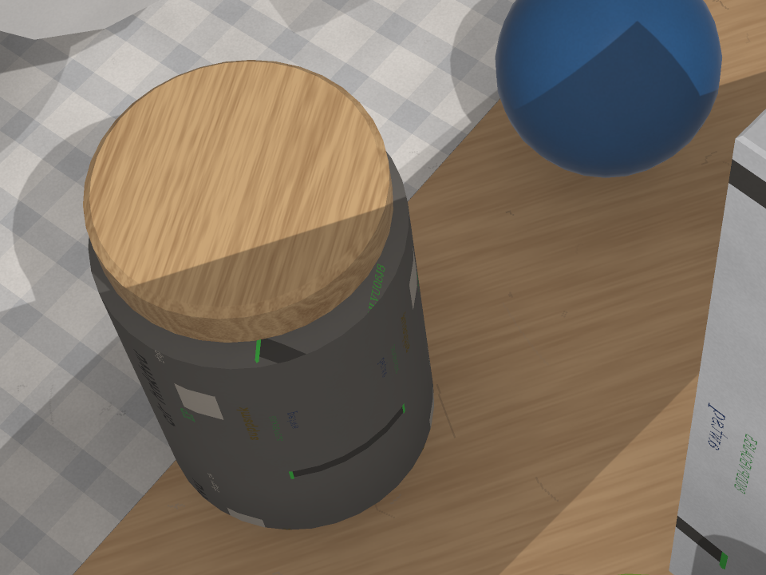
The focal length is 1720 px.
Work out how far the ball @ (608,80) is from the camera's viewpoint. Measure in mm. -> Relative to the camera, the ball @ (608,80) sits at a depth of 478 mm.
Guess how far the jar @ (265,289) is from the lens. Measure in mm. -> The jar @ (265,289) has a depth from the camera of 377 mm.
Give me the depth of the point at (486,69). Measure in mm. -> From where the picture was taken, the point at (486,69) is about 555 mm away.
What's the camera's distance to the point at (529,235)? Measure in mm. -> The z-distance from the camera to the point at (529,235) is 522 mm.
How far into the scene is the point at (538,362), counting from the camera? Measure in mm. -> The distance from the camera to the point at (538,362) comes out to 500 mm.
